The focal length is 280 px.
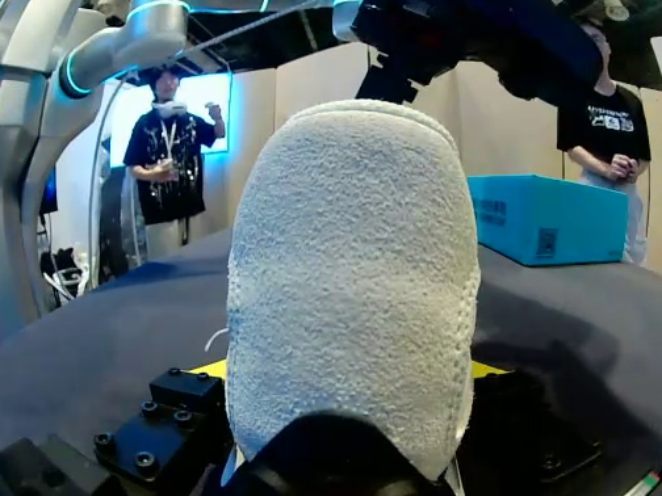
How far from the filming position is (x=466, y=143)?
5.438ft

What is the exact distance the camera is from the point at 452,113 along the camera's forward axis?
5.295ft

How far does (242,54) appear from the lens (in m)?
4.212

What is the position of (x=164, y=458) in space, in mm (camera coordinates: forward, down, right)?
(40, 47, -39)

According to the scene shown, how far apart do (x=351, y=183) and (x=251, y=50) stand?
19.089ft

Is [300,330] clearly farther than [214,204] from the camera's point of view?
No

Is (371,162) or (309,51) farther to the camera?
(309,51)

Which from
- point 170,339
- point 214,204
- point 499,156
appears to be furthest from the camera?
point 214,204

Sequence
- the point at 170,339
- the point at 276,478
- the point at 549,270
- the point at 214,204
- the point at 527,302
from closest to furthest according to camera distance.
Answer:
1. the point at 276,478
2. the point at 170,339
3. the point at 527,302
4. the point at 549,270
5. the point at 214,204

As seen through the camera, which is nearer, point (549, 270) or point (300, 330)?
point (300, 330)

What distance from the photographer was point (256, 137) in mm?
1904

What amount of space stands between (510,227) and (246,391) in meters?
0.465

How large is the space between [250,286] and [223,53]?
5.851 m

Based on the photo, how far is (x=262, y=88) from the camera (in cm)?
183.6

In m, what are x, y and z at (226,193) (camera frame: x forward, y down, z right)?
(1.959, -0.413, -0.791)

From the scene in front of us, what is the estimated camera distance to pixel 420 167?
6.5 centimetres

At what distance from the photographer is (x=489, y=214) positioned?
464mm

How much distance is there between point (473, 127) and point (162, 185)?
6.403ft

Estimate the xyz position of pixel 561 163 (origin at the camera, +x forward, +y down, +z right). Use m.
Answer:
(1.381, -0.623, 1.612)

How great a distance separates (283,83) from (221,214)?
1101 mm

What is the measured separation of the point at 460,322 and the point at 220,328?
20.3 cm

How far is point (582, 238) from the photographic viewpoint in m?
0.325

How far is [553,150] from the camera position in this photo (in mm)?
1388
